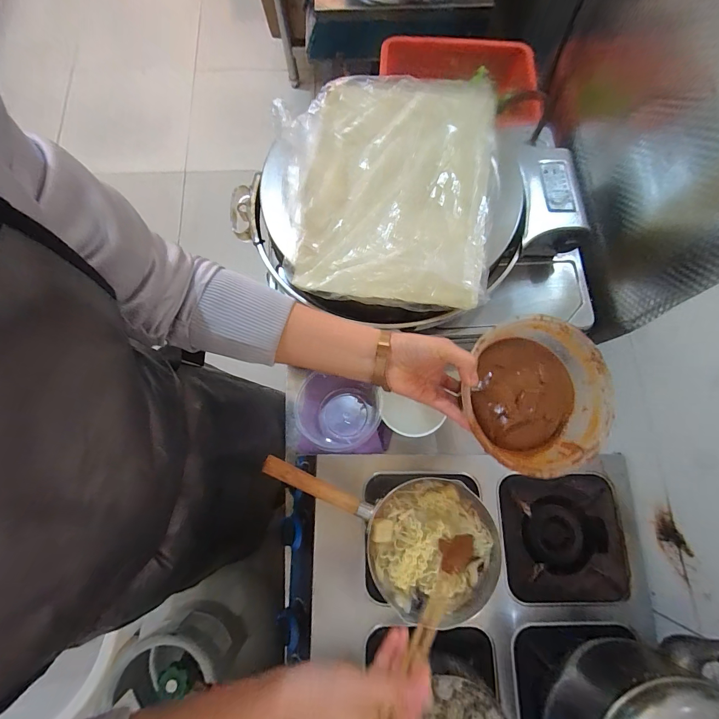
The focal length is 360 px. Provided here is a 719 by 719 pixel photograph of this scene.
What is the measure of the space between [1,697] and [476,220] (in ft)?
2.024

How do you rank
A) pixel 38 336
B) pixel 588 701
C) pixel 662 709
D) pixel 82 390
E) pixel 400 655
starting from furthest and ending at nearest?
pixel 588 701 → pixel 662 709 → pixel 400 655 → pixel 82 390 → pixel 38 336

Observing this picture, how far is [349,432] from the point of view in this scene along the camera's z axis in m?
0.693

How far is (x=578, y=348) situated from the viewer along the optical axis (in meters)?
0.389

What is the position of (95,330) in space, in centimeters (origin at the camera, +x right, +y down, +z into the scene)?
(-16.0, -1.7, 21.7)

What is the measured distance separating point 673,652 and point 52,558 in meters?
0.623

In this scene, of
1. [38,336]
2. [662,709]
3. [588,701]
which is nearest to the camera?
[38,336]

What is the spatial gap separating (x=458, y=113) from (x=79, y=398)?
63.0 centimetres

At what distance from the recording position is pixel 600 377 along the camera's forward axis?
15.37 inches

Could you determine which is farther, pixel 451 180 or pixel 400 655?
pixel 451 180

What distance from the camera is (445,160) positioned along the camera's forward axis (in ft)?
1.819

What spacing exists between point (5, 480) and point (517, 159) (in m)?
0.752

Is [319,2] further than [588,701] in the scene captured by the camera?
Yes

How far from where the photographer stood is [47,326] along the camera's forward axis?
184mm

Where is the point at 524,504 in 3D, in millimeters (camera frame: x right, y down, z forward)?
(265, 233, 573)

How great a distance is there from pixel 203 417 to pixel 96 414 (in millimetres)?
237

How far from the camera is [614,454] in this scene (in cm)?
59.8

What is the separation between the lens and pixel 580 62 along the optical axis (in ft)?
2.624

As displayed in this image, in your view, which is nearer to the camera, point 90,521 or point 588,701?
point 90,521

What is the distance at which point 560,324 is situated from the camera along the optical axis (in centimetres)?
38.4

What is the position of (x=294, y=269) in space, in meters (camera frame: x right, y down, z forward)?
(-0.094, -0.131, 0.520)

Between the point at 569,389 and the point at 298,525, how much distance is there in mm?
462

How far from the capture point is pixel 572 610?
0.538 metres
